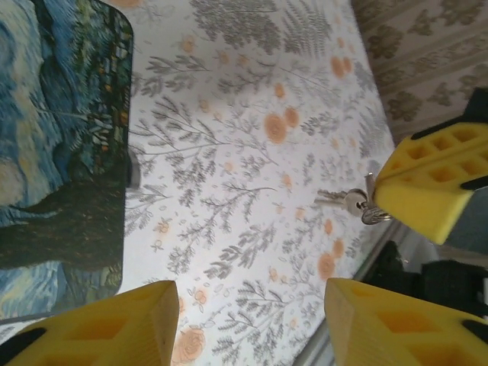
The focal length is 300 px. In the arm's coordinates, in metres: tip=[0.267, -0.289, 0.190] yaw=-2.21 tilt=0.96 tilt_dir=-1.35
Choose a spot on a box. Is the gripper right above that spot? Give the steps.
Box: pixel (61, 153)
Where the gripper would land: (94, 269)
Error right in the image ≈ -0.042 m
Error up in the image ≈ 0.062 m
Image right, in the arm's axes = (cos(yaw), sin(yaw)) = (cos(-2.21), sin(-2.21)) = (-0.597, -0.803)
Image up, in the arm's axes = (-sin(yaw), cos(yaw)) = (0.803, -0.597)
Move = error right × image right + error up × image up = -0.042 × (-0.597, -0.803) + 0.062 × (0.803, -0.597) = (0.075, -0.003) m
Goal = tip + move = (0.267, -0.289) + (0.075, -0.003) = (0.342, -0.292) m
Length of the move = √(0.075² + (-0.003)²) = 0.075 m
Lined up (within 0.02 m)? 0.075 ≥ 0.02, so no
